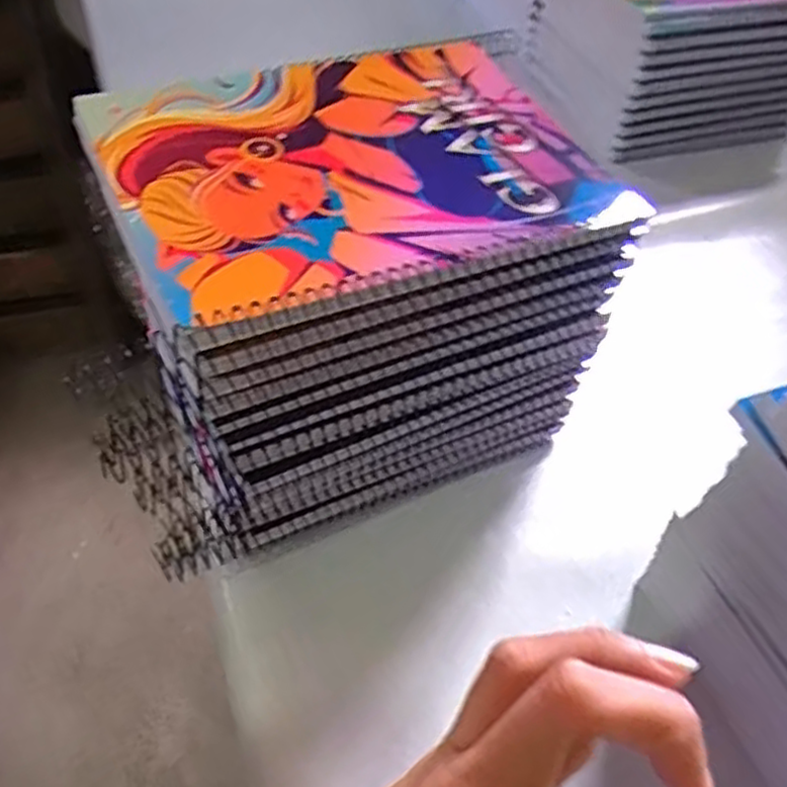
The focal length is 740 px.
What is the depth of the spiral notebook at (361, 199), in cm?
30.5
